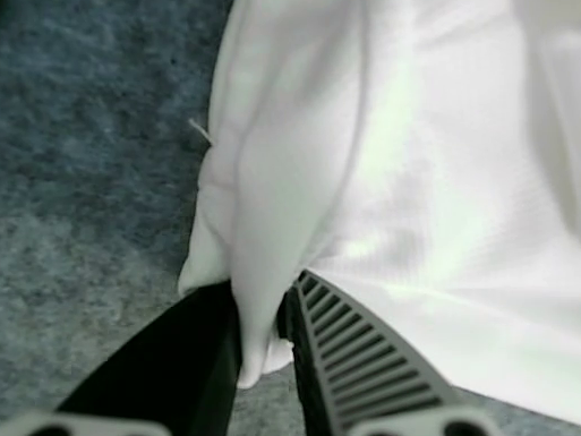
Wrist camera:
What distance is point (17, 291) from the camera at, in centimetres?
12.5

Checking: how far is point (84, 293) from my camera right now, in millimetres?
125

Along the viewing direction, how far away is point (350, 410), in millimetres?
96

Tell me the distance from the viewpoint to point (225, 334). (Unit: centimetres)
12.2

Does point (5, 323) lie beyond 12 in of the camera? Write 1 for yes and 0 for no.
0

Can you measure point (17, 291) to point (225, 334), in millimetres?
52

